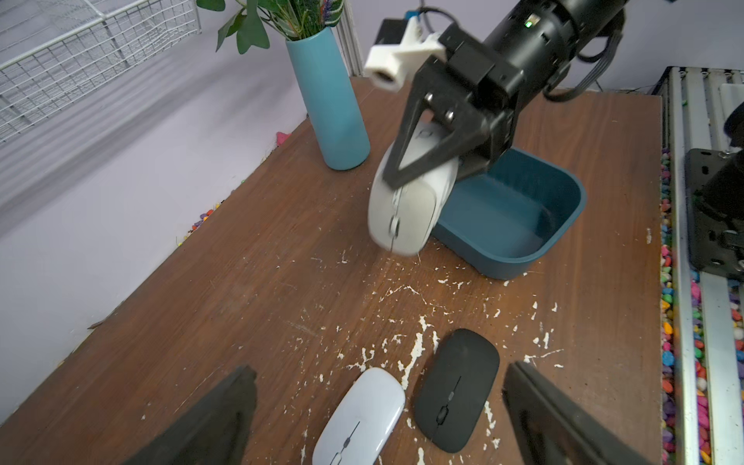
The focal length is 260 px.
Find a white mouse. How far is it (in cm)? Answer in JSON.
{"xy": [359, 418], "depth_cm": 26.4}
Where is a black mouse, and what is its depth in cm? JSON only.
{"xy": [457, 390], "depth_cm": 26.1}
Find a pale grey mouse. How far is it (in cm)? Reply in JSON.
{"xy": [402, 217], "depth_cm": 19.9}
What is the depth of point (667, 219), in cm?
34.7
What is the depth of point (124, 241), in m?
0.457
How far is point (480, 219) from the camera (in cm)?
39.0
